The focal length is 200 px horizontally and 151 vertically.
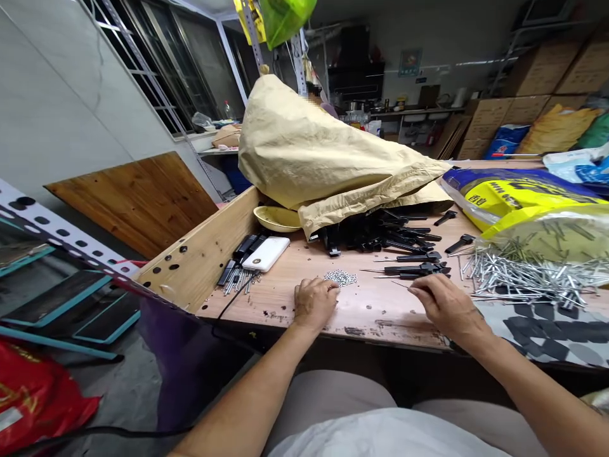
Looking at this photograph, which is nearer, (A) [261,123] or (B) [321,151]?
(B) [321,151]

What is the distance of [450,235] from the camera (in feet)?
1.748

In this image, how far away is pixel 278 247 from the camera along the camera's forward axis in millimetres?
561

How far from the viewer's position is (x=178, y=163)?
49.67 inches

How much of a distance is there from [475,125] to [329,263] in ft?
8.412

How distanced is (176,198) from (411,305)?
1.420 meters

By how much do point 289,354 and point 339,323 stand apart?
0.366ft

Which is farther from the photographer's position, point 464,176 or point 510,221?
point 464,176

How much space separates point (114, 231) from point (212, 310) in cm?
90.2

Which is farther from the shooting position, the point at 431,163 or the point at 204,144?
the point at 204,144

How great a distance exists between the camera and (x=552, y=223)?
20.18 inches

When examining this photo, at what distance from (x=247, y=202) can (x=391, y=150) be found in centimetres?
41.9

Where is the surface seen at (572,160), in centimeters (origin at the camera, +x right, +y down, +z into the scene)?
(105.2, -35.4, 67.2)

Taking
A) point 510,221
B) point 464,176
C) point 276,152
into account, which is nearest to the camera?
point 510,221

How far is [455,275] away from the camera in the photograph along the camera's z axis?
0.425 m

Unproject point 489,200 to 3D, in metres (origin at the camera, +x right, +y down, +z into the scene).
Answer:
(0.499, -0.102, 0.486)

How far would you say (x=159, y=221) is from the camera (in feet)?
3.875

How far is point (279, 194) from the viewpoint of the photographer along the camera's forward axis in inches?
23.68

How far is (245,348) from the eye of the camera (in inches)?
24.91

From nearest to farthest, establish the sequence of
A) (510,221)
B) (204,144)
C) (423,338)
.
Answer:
(423,338) → (510,221) → (204,144)

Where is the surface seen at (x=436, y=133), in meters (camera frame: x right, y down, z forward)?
(2.068, -1.979, 2.895)

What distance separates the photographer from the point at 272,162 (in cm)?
54.7

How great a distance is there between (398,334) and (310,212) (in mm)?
385
